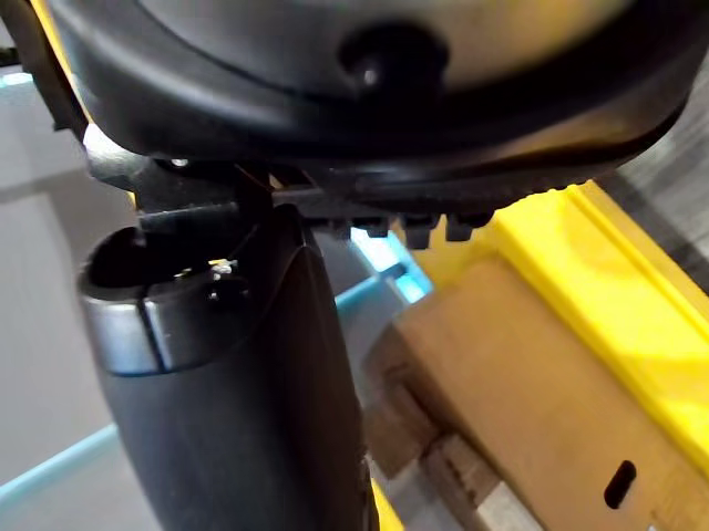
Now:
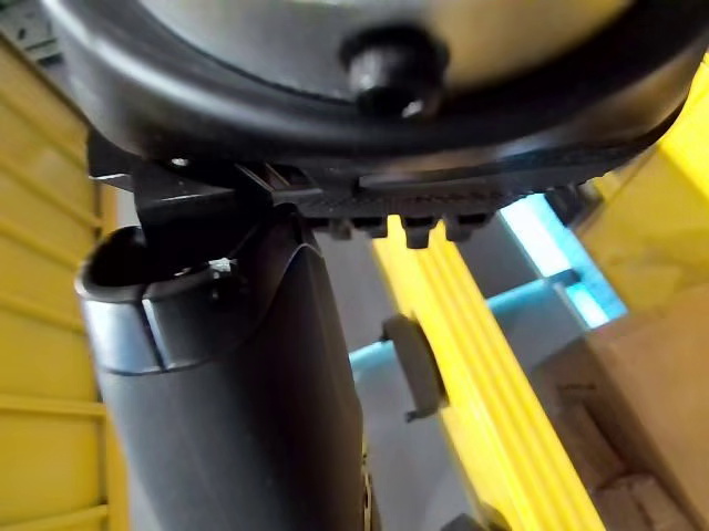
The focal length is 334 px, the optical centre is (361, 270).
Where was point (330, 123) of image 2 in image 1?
moved
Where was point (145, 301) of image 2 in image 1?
on the gripper
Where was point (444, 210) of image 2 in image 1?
on the gripper
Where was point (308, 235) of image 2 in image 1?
on the gripper
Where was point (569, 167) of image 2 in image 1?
on the gripper
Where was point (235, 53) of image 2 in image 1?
moved
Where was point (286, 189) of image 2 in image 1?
on the gripper
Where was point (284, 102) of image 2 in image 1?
moved
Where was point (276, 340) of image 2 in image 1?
on the gripper
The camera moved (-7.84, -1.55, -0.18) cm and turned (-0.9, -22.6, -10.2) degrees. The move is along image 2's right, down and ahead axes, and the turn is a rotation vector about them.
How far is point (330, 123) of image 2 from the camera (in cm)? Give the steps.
In image 1: it moved, so can't triangulate
Depth ~ 5.2 cm
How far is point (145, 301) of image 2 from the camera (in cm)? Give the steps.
In image 1: it moves with the camera, so can't triangulate
Depth ~ 4.5 cm
